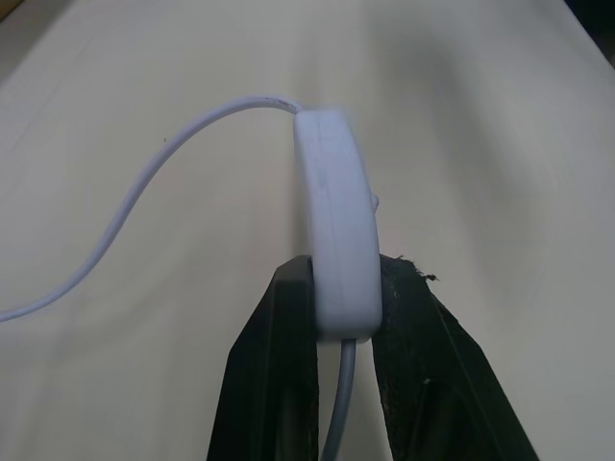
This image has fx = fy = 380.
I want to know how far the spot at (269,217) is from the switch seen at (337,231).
The estimated distance from the switch seen at (337,231) to the spot at (269,217) is 11.7cm.

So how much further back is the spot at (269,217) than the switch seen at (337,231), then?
The front-to-back separation from the switch seen at (337,231) back to the spot at (269,217) is 11.4cm.

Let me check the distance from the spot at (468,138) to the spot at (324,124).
Measured point to point, the spot at (468,138) and the spot at (324,124) are 14.5cm apart.

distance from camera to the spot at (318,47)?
The depth at the spot at (318,47) is 26.7cm.

